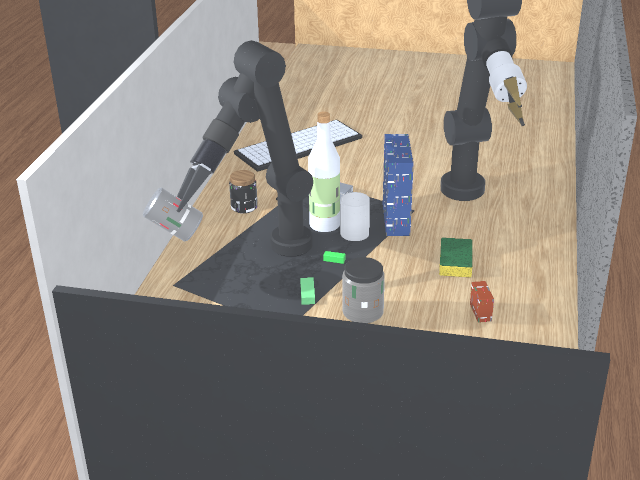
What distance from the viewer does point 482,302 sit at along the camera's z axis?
79.53 inches

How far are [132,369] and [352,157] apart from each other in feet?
3.56

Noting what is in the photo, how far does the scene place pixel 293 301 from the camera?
2119 mm

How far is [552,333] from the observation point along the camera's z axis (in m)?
2.01

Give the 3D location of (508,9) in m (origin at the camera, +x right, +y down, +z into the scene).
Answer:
(0.421, -0.515, 2.134)

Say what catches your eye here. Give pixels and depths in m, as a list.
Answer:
- jar [243, 191]: 2.404 m
- sponge [456, 257]: 2.201 m

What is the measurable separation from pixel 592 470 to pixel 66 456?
1434 mm

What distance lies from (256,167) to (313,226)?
1.136 feet

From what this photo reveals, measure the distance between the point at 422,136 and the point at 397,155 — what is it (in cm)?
56.1

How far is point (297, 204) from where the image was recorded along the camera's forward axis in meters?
2.22

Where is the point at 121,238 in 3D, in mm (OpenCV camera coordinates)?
(-507, -4, 2438)

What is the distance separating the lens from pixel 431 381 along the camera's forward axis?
1.69 meters

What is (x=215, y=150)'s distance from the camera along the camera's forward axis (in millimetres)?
2039

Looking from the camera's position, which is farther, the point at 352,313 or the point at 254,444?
the point at 352,313

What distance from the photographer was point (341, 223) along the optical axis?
2327 millimetres

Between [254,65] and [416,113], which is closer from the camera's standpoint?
[254,65]

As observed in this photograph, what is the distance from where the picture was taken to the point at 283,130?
210.0 cm

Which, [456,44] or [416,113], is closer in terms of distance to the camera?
[416,113]
